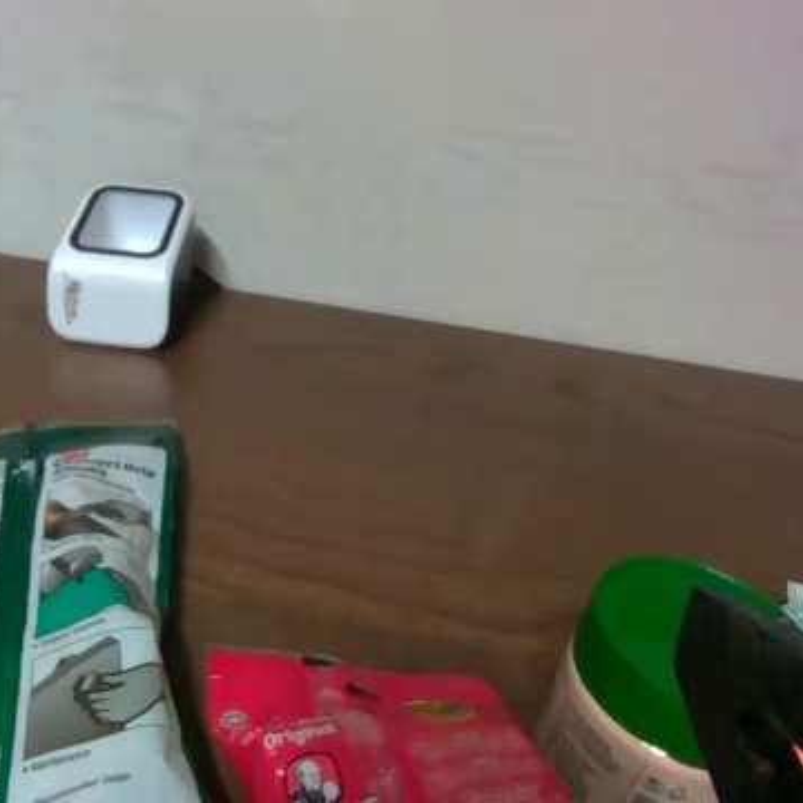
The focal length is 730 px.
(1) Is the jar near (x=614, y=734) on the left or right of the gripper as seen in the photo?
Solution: My answer: right.
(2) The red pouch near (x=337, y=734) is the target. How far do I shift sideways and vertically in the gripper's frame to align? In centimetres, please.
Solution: It's 1.2 centimetres to the right and 12.2 centimetres down.
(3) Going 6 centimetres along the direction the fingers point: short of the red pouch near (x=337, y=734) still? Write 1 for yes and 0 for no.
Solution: 1
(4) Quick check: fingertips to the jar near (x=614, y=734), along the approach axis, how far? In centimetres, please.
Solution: 8.4 centimetres or so.
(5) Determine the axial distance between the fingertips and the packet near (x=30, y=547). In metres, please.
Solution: Looks like 0.181 metres.
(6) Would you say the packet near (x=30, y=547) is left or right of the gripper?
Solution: For the packet near (x=30, y=547), it's left.
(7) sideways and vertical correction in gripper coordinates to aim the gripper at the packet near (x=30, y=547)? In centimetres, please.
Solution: In the tool frame, pointing the fingers straight at the packet near (x=30, y=547) calls for a shift of 11.6 centimetres to the left and 11.4 centimetres down.
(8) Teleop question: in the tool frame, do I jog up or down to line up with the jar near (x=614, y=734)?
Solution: In the gripper frame, the vertical direction toward the jar near (x=614, y=734) is down.
